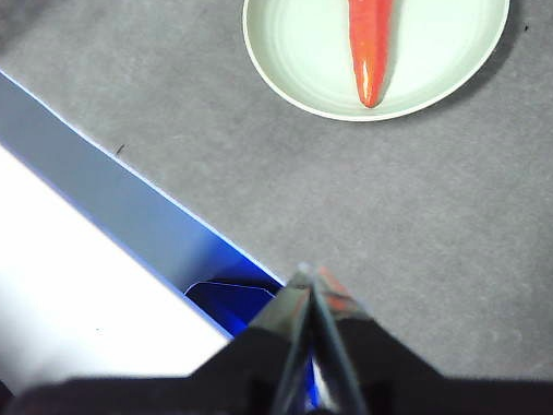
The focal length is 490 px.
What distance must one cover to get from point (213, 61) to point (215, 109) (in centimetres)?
4.5

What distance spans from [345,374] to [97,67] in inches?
16.54

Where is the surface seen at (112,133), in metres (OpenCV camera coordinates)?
(-0.134, -0.061, 0.416)

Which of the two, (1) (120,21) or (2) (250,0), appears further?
(1) (120,21)

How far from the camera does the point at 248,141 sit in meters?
0.38

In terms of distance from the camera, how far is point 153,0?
0.44 m

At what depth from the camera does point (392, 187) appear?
1.124ft

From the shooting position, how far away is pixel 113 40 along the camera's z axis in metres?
0.44

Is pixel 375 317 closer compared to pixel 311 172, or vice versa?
pixel 375 317

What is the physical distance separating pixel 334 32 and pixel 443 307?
8.85 inches

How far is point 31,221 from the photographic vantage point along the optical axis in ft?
1.55

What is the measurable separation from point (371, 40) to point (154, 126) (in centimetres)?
18.6

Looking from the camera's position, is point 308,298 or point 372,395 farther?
point 308,298

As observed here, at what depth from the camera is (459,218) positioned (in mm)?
324

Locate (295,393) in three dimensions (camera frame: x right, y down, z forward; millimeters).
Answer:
(4, 38, 102)

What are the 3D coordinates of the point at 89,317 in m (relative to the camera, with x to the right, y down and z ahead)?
(-0.147, 0.086, 0.408)

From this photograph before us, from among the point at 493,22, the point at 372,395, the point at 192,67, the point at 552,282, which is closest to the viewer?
the point at 372,395

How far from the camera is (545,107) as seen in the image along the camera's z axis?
326 mm

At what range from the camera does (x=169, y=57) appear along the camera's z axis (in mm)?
423

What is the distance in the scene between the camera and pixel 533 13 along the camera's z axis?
346mm

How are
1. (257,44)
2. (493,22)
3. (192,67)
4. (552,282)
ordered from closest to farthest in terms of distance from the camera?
1. (552,282)
2. (493,22)
3. (257,44)
4. (192,67)

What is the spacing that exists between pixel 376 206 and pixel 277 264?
0.267ft

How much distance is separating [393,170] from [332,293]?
246 millimetres
